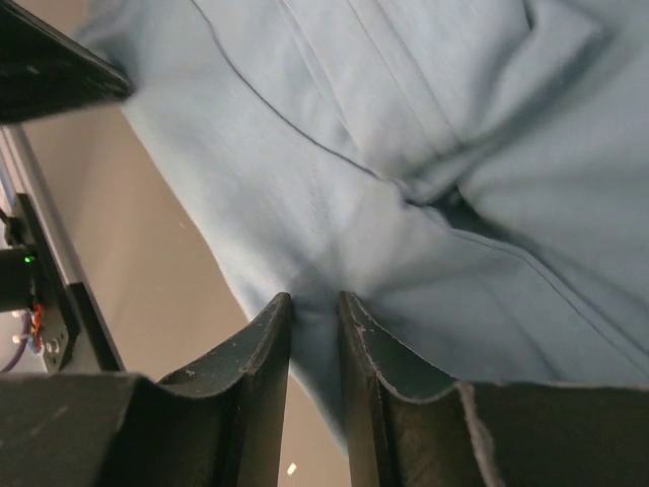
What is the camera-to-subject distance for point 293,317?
165 millimetres

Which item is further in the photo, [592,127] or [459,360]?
[459,360]

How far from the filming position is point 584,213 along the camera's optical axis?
10.5cm

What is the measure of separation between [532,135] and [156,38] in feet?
0.72

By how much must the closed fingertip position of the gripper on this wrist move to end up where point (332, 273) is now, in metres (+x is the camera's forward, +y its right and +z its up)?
(0.012, 0.007, 0.009)

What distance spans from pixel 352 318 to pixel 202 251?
0.13 m

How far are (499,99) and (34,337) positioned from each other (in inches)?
19.57

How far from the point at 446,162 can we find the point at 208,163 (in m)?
0.13

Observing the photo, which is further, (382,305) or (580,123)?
(382,305)

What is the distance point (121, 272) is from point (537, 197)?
11.19 inches

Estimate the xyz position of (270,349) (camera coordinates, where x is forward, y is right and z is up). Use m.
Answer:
(0.092, -0.013, -0.024)

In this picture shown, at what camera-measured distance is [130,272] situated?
285 millimetres

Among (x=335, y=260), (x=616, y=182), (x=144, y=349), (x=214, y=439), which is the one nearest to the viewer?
(x=214, y=439)

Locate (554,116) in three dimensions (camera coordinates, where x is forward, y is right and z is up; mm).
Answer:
(106, 62, 35)

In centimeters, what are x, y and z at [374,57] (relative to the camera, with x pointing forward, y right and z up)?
(13.5, 1.7, 6.5)

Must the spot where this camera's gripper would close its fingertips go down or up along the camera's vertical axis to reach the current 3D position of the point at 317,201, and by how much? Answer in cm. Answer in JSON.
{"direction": "up", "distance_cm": 3.9}

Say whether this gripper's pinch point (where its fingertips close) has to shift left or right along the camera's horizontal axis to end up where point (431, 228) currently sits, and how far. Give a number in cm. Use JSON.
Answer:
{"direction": "right", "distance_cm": 3.9}

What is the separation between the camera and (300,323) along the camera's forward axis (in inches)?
6.46

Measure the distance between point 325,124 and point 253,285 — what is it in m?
0.08

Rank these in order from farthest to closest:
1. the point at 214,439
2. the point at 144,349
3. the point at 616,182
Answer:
the point at 144,349, the point at 616,182, the point at 214,439

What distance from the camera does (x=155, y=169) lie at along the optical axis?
248mm

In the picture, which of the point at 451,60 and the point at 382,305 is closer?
the point at 451,60

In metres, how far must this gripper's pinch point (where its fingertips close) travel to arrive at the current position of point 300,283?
0.02

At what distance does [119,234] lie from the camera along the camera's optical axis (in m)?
0.29

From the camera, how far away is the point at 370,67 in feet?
0.45

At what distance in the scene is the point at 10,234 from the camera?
44.5cm

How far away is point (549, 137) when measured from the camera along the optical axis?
0.11m
